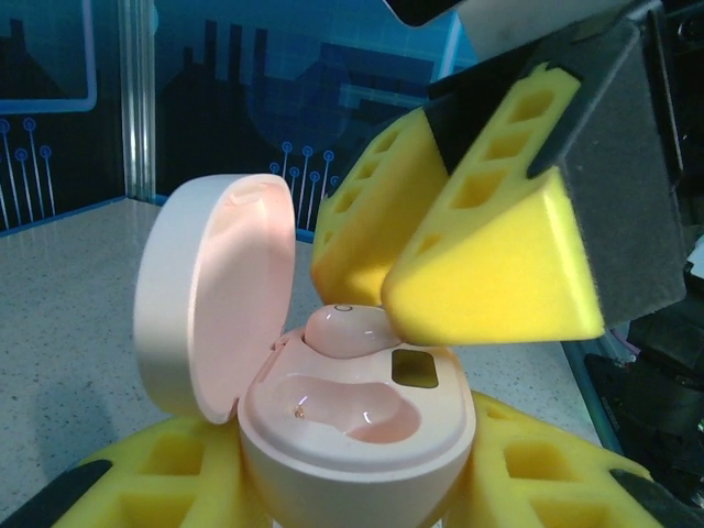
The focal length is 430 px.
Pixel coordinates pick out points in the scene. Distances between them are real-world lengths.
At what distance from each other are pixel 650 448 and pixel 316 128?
23.30 inches

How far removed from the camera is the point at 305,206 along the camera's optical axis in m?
0.746

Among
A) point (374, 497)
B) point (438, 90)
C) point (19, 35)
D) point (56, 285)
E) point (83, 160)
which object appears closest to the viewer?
point (374, 497)

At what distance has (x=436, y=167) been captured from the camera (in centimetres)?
13.0

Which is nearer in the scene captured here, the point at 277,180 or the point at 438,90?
the point at 277,180

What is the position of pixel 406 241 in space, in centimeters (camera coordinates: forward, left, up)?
(12.5, -1.6, 0.6)

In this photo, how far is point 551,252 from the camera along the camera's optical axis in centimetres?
7.2

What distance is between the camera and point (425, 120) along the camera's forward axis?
4.99 inches

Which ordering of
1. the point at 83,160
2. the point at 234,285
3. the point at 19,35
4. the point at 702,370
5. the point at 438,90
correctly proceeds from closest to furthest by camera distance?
the point at 234,285
the point at 438,90
the point at 702,370
the point at 19,35
the point at 83,160

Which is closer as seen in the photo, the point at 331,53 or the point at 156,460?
the point at 156,460

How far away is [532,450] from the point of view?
0.068 m

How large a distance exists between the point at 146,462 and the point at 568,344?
0.544m

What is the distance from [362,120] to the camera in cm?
67.3

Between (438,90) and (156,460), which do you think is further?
(438,90)

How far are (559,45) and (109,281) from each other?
0.505m

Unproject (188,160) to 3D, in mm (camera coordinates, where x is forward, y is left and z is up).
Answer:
(768, 294, 186)

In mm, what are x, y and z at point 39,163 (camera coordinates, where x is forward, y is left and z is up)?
(602, 445, 142)

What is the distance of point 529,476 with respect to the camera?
0.068 meters

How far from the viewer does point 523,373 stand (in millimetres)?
447

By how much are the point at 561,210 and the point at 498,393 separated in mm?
383

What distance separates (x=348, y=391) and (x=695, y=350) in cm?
36.8

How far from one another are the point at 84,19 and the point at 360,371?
76.0 centimetres

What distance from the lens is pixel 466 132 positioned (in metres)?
0.136
